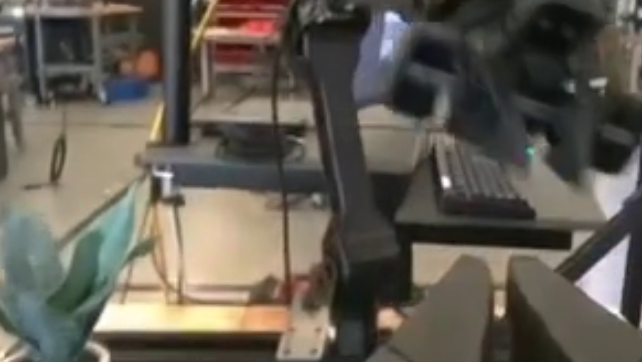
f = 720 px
the camera and the spot at pixel [482, 186] less than 200cm apart? True or false? True
dist the spot at pixel [581, 32] to the spot at pixel [188, 82]? Give it in cm. Just the number. 92
Need depth of the spot at pixel [58, 109] from the camera. Give it in cm. Just the number. 562
From this vantage point, how far off is the spot at pixel [601, 316]? Give it in cm. Just the number. 8
distance camera the spot at pixel [581, 32]
Give it in cm. Just the number. 45
the depth at the spot at pixel [488, 193]? Give it in cm. Just the number. 119
By what amount is the spot at pixel [122, 122] deeper than the spot at pixel [188, 82]? Give it in cm. Just the number. 417
How far off is the spot at pixel [601, 316] from the spot at pixel [482, 186]? Give it in cm. Just the number. 116
